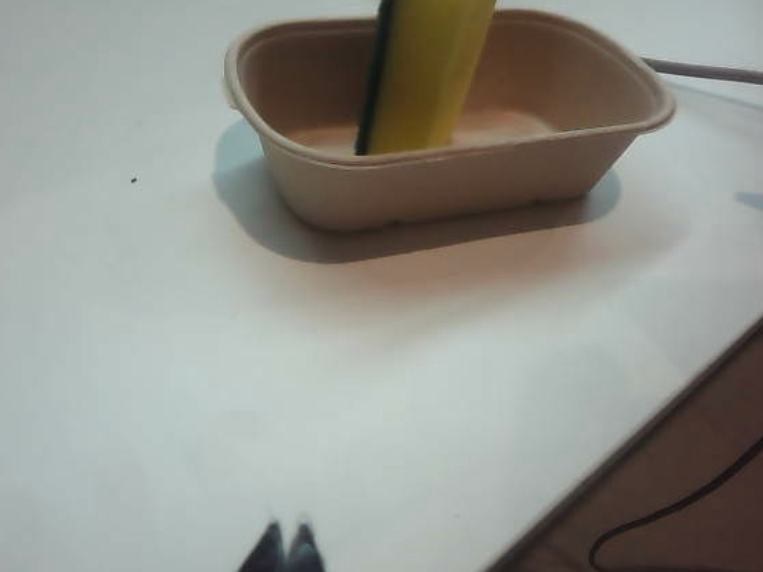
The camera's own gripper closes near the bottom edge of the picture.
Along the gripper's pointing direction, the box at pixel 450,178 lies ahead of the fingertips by 175 mm.
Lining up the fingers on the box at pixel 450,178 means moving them 47 mm to the right and 3 mm up.
